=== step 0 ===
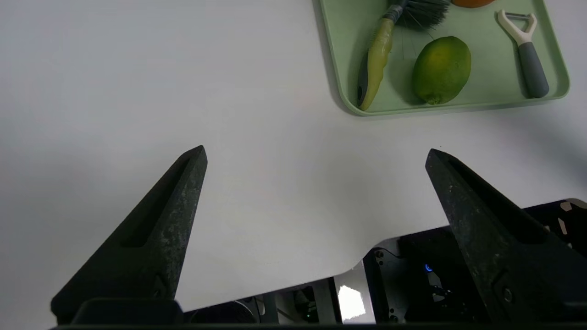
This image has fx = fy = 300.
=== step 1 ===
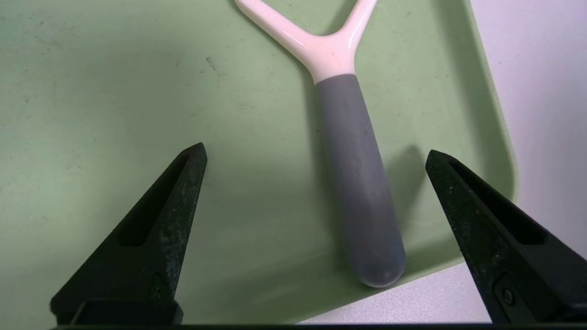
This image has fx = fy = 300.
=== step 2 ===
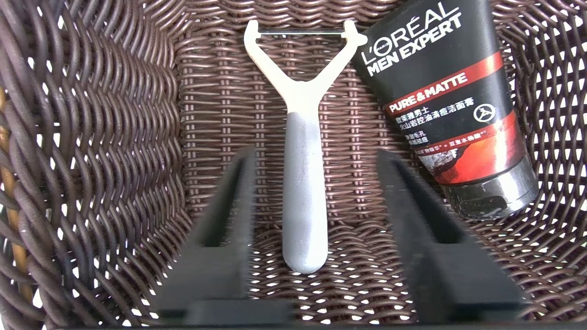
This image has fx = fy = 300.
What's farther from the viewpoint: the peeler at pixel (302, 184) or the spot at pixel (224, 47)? The spot at pixel (224, 47).
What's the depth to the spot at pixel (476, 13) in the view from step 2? Roughly 139mm.
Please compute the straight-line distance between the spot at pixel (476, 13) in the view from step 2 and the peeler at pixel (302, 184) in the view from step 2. Roughly 116mm.
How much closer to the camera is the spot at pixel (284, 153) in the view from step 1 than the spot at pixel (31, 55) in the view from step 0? 152mm.
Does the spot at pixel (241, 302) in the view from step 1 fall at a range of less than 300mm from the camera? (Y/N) Y.
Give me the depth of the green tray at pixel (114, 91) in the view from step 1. Roughly 124mm.
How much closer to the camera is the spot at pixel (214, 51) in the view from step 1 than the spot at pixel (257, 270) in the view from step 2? 33mm.
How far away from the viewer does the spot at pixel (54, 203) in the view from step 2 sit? Roughly 92mm.
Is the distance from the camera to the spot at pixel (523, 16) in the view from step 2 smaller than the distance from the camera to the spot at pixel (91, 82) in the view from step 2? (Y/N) N.
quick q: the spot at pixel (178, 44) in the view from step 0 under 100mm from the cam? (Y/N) N.
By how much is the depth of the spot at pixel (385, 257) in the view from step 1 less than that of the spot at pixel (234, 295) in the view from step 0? 167mm.
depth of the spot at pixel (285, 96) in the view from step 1 Roughly 128mm.
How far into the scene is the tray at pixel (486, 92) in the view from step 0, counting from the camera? Roughly 410mm.
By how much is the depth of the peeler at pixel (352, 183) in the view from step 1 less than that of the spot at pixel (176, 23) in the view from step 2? 47mm.
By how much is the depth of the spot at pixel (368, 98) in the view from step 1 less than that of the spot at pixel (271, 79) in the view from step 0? 205mm.
